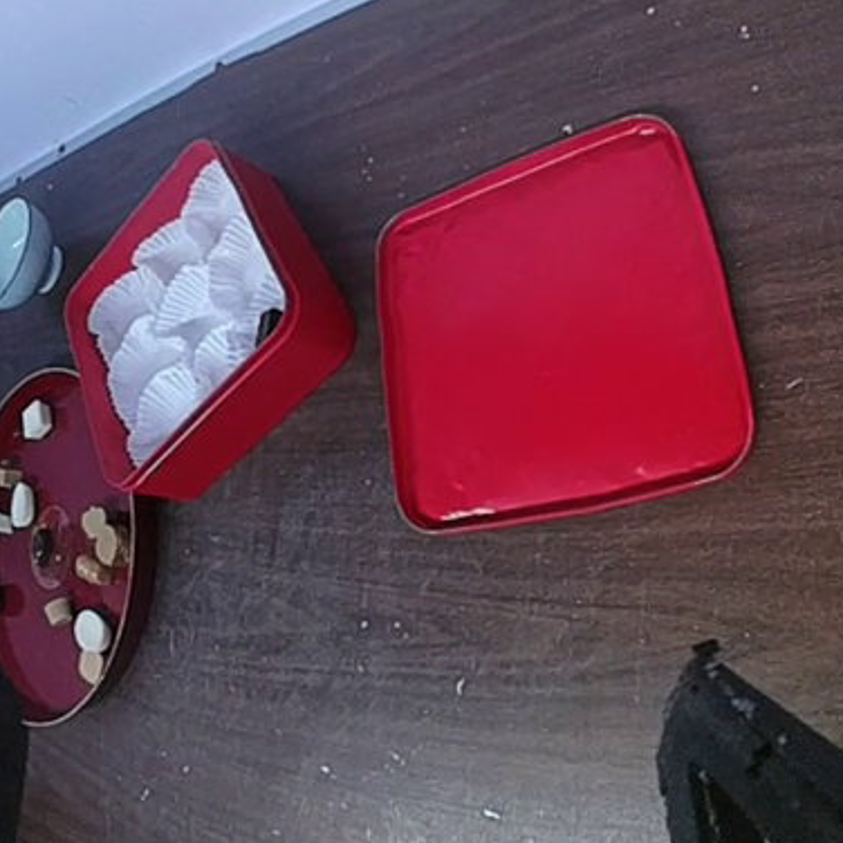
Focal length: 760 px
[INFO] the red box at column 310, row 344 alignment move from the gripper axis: left: 14 mm and down: 101 mm
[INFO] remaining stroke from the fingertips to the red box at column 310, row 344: 321 mm
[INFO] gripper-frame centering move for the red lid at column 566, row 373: right: 112 mm and down: 84 mm
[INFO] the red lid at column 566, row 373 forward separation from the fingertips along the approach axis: 253 mm
